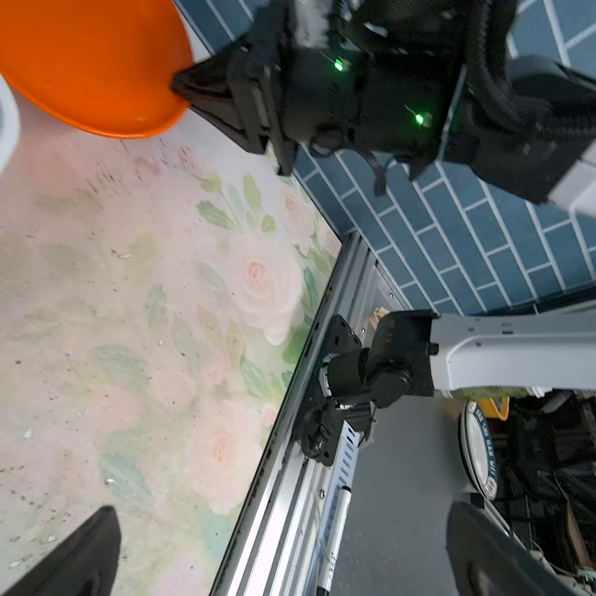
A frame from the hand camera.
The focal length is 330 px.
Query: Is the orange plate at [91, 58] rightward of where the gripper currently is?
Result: no
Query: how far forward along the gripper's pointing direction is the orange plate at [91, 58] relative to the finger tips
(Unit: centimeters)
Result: 23.6
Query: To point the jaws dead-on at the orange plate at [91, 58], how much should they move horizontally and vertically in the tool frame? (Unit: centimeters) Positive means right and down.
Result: -13.4, -14.1
